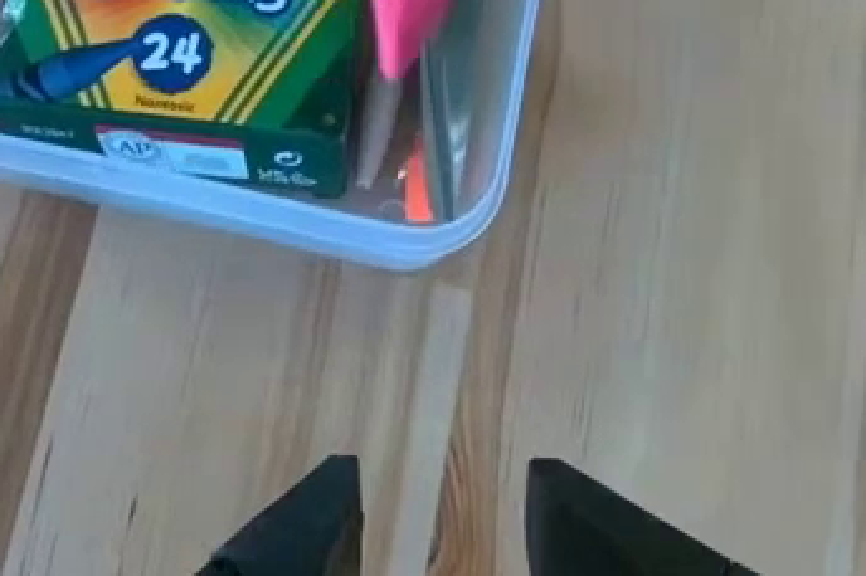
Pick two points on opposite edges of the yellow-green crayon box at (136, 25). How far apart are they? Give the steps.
Real size: about 7.0 cm
Endpoints: (1, 13), (359, 47)
Apparent size = sqrt((359 - 1)^2 + (47 - 13)^2) = 360 px
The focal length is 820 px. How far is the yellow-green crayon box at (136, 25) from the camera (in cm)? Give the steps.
Depth = focal length * real size / apparent size = 820 * 7.0 / 360 = 15.9 cm
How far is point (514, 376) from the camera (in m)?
0.186
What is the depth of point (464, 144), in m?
0.167
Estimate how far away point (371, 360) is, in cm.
18.4
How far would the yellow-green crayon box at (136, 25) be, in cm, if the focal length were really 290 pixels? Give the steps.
Depth = focal length * real size / apparent size = 290 * 7.0 / 360 = 5.6 cm
